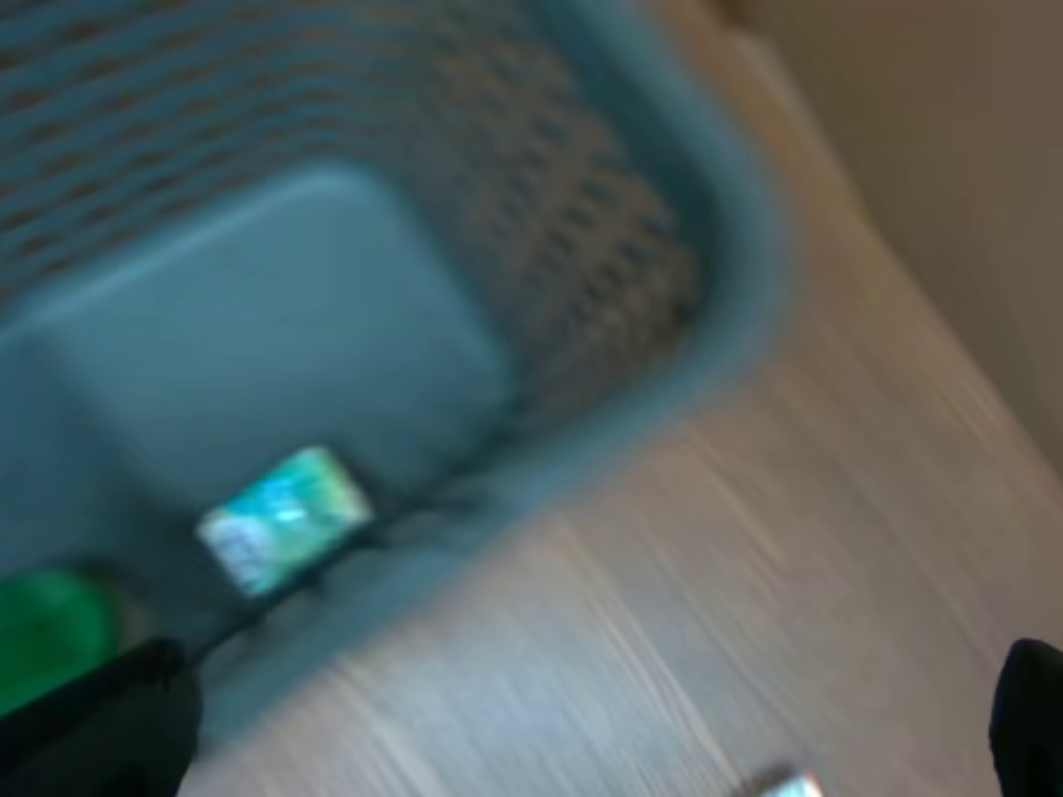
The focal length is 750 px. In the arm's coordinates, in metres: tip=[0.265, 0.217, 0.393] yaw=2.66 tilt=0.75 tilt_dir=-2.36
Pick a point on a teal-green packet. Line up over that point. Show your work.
Teal-green packet: at (285, 520)
Where the gripper would land: (385, 624)
Gap right in the picture ≈ -0.063 m
Gap up in the picture ≈ 0.057 m
Picture right, in the arm's axes = (cos(yaw), sin(yaw)) = (cos(2.66), sin(2.66)) = (-0.886, 0.463)
Picture up, in the arm's axes = (-sin(yaw), cos(yaw)) = (-0.463, -0.886)
Move = gap right * picture right + gap up * picture up = -0.063 * (-0.886, 0.463) + 0.057 * (-0.463, -0.886) = (0.029, -0.080) m
Goal = tip + move = (0.265, 0.217) + (0.029, -0.080) = (0.294, 0.137) m
Length of the move = sqrt(0.029^2 + (-0.080)^2) = 0.085 m
Lined up before the move (within 0.02 m)? 0.085 >= 0.02, so no
